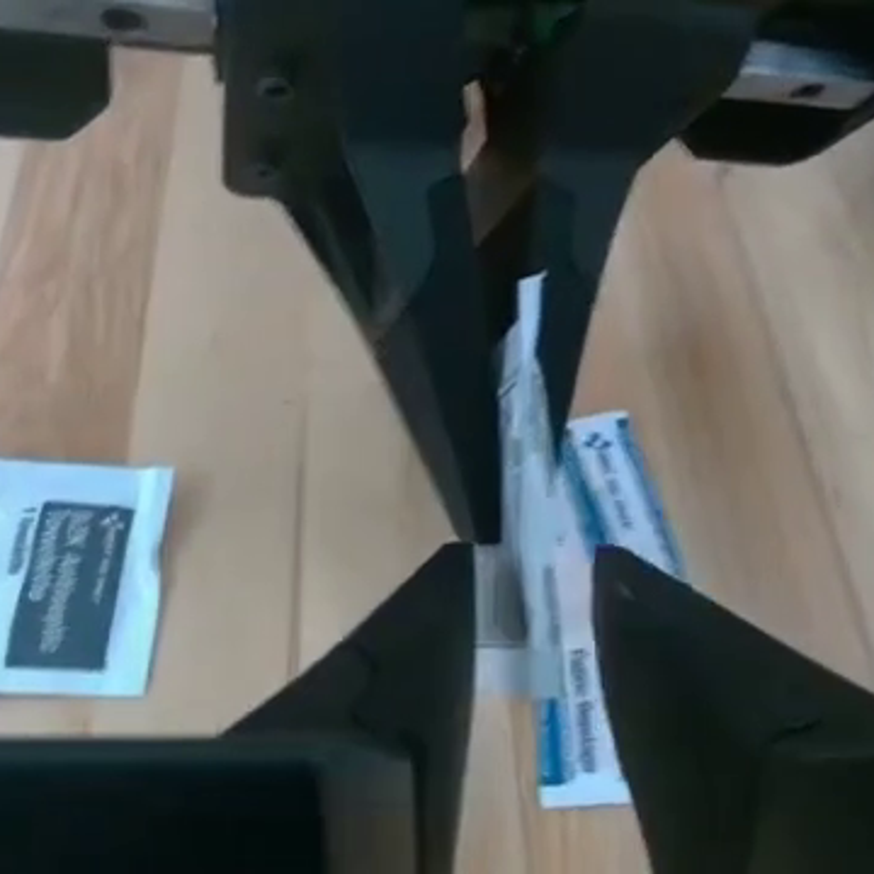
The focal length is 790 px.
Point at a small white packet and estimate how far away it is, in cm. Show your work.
Location: (25, 620)
Edges: (15, 694), (29, 461)
Span in pixels = √((29 − 15)² + (694 − 461)²) = 233 px
Real span ≈ 5.3 cm
Depth = focal length × real span / span in pixels = 790 × 5.3 / 233 = 18.0 cm
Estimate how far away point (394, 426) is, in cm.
18.8
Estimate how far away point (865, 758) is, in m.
0.047
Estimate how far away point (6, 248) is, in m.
0.217
